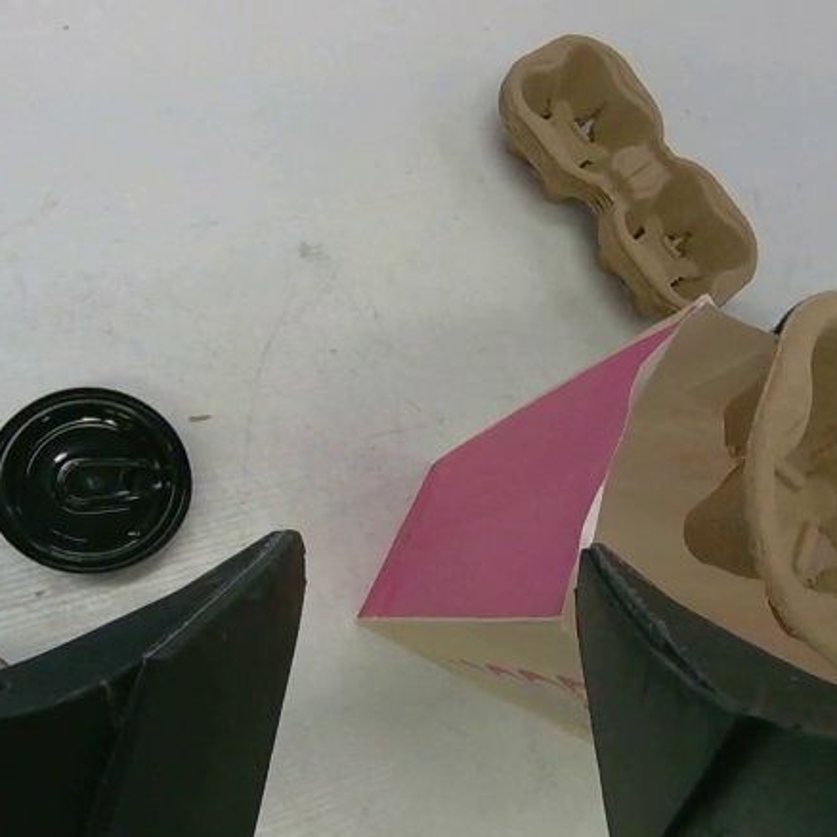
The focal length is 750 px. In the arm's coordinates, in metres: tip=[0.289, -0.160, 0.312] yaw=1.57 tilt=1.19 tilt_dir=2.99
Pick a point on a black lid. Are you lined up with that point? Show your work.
Black lid: pixel (86, 482)
Spot straight below the gripper: (268, 632)
Offset right in the image: about -0.098 m
Offset up in the image: about 0.066 m
Image right, in the arm's axes = (cos(yaw), sin(yaw)) = (cos(1.57), sin(1.57)) = (0.001, 1.000)
Image up, in the arm's axes = (-sin(yaw), cos(yaw)) = (-1.000, 0.001)
Move = offset right * image right + offset up * image up = -0.098 * (0.001, 1.000) + 0.066 * (-1.000, 0.001) = (-0.066, -0.098) m
New position = tip + move = (0.289, -0.160) + (-0.066, -0.098) = (0.223, -0.258) m
Distance to move = sqrt((-0.066)^2 + (-0.098)^2) = 0.118 m
Lined up (within 0.02 m)? 0.118 >= 0.02, so no
